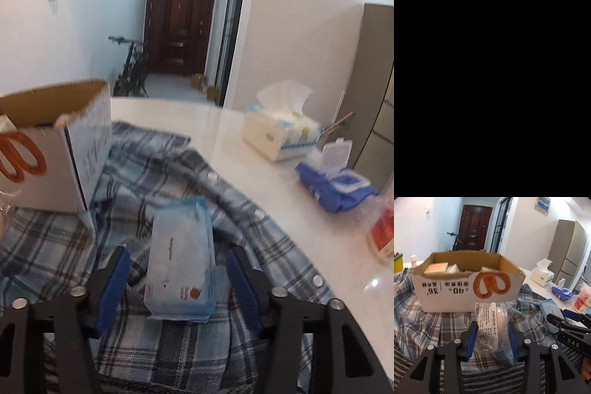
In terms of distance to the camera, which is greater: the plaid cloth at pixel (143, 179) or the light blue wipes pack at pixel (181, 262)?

I think the plaid cloth.

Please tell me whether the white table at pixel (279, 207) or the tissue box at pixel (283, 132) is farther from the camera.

The tissue box lies farther out.

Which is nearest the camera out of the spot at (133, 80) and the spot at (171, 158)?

The spot at (171, 158) is in front.

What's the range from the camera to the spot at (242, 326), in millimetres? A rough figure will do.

Maybe 126 mm.

